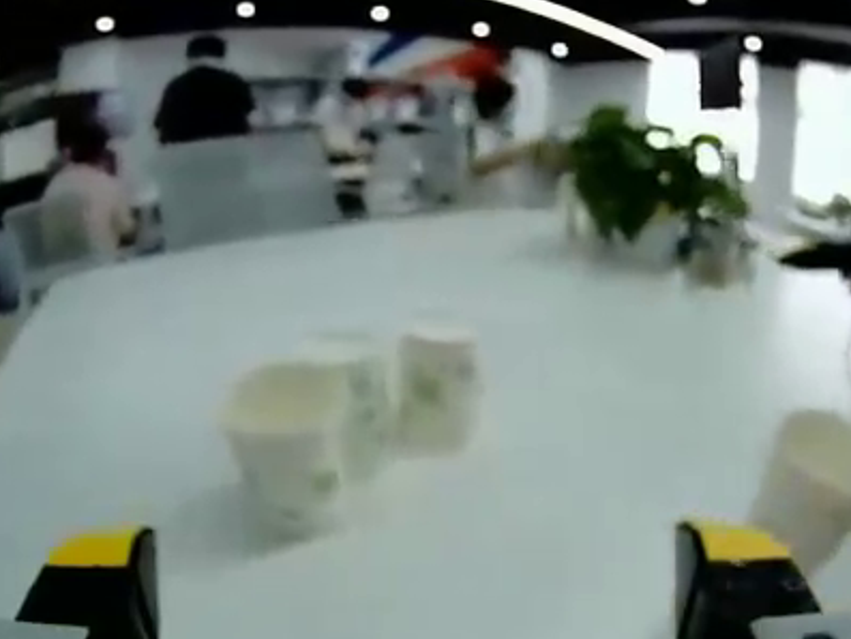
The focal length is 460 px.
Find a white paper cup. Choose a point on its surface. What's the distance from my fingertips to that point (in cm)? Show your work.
Where the fingertips would meet: at (394, 512), depth: about 12.4 cm
White paper cup: at (350, 354), depth: about 27.9 cm
Forward = object depth - fingertip depth = 27.9 - 12.4 = 15.5 cm
Right of the fingertips: about -3.0 cm
Down from the fingertips: about -3.9 cm
Straight-line distance = sqrt(forward^2 + right^2 + down^2) = sqrt(15.5^2 + (-3.0)^2 + (-3.9)^2) = 16.3 cm
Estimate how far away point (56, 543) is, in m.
0.210
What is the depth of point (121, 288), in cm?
71.3
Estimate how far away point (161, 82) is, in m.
3.811
